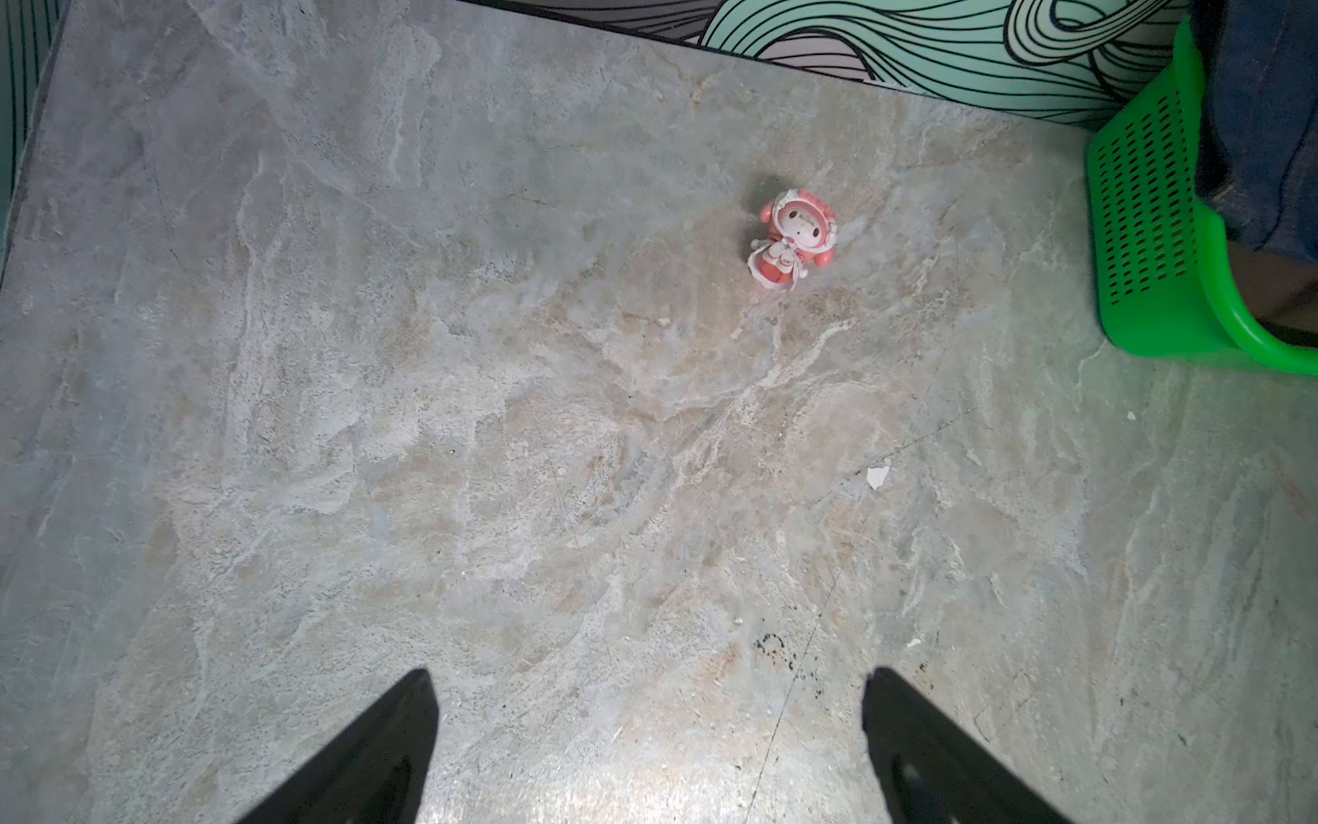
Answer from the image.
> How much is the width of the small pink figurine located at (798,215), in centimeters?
4.6
